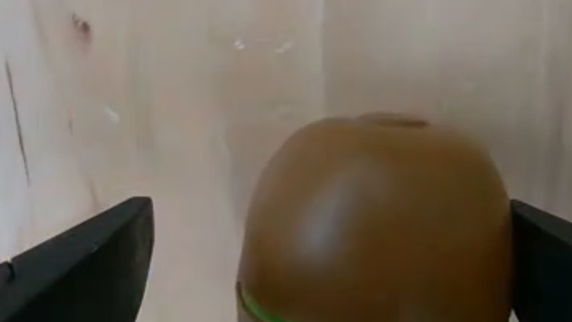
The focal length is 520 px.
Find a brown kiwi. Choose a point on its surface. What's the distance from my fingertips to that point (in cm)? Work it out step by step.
Where the fingertips would meet: pixel (336, 226), depth ~ 11.0 cm
Brown kiwi: pixel (376, 250), depth ~ 8.5 cm
Forward = object depth - fingertip depth = 8.5 - 11.0 = -2.5 cm
Right of the fingertips ~ 0.4 cm
Down from the fingertips ~ 0.0 cm
Total distance = sqrt(forward**2 + right**2 + down**2) = sqrt((-2.5)**2 + 0.4**2 + 0.0**2) = 2.5 cm
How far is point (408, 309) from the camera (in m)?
0.085
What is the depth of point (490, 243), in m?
0.091
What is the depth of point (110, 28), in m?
0.111
